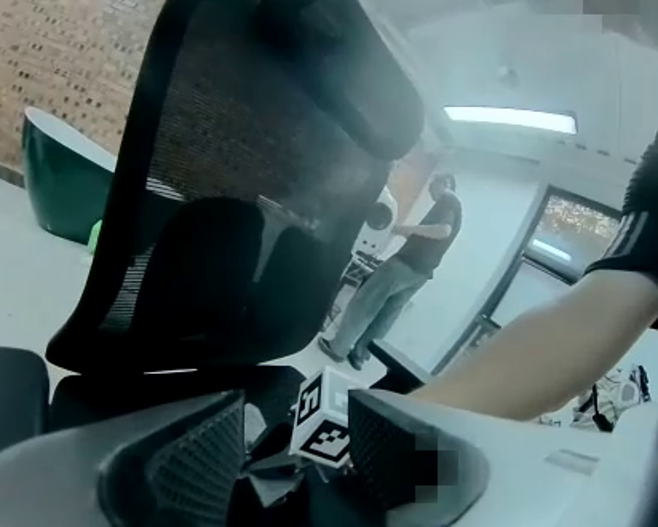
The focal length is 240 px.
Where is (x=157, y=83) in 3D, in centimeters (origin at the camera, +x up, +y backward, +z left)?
(19.4, -18.3, 17.2)

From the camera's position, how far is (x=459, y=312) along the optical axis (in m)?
2.316

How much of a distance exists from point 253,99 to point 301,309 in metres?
0.365

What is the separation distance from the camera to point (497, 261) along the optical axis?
2198mm

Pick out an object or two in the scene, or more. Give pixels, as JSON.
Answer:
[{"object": "person", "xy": [401, 272]}]

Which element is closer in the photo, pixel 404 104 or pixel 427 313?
pixel 404 104

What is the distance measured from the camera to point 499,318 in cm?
232.1

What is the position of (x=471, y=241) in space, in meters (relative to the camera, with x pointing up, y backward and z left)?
(0.240, -2.433, -1.523)

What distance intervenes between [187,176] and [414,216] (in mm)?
3151

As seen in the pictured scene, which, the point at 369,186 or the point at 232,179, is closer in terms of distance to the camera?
the point at 232,179

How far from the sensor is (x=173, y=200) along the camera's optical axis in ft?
0.778

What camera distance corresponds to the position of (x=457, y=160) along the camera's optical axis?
9.225ft

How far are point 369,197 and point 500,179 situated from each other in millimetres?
2728

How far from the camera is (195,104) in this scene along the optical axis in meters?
0.221

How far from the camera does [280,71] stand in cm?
27.8

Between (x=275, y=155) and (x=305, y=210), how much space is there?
4.13 inches

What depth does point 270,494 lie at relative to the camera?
0.756ft
